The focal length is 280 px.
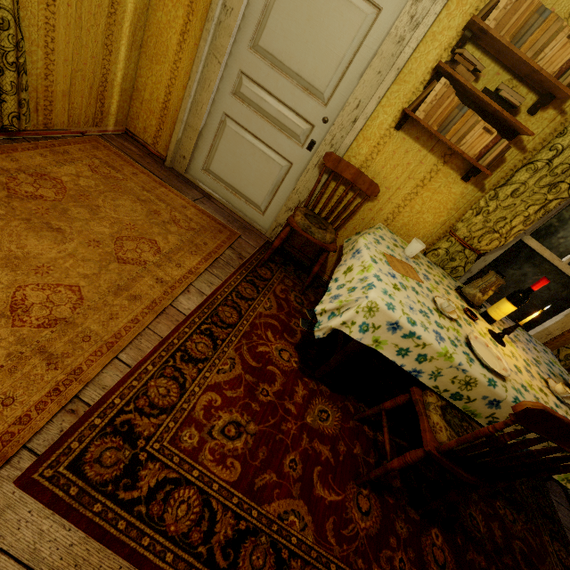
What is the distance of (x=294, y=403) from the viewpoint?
72.6 inches

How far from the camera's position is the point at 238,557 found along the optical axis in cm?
118

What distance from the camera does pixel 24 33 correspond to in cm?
184

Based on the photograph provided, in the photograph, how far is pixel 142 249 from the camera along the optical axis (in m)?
2.05

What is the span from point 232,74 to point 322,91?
830 mm

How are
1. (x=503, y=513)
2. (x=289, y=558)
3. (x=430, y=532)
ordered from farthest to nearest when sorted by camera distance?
(x=503, y=513) > (x=430, y=532) > (x=289, y=558)

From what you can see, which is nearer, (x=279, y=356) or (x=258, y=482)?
(x=258, y=482)

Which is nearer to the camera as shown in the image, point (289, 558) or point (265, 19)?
point (289, 558)

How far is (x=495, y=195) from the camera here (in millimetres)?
2186

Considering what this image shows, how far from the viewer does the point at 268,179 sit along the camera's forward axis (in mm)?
2875

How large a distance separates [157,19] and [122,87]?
656 millimetres

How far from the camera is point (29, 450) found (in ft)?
3.59

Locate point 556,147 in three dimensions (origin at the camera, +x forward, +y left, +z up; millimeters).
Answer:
(1941, -1847, 937)

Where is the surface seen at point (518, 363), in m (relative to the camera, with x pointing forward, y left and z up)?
(1.92, -1.58, -0.53)

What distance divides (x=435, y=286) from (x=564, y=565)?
2.25 metres

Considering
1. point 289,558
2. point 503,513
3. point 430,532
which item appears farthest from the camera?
point 503,513

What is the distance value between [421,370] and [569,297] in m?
2.05

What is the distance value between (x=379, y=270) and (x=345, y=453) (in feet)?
3.83

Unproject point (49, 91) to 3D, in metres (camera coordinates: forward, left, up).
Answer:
(2.18, 1.80, 1.48)

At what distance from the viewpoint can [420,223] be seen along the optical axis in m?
2.59

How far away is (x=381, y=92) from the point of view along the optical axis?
218cm

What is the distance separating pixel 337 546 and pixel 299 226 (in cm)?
201

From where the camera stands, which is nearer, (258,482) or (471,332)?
(258,482)
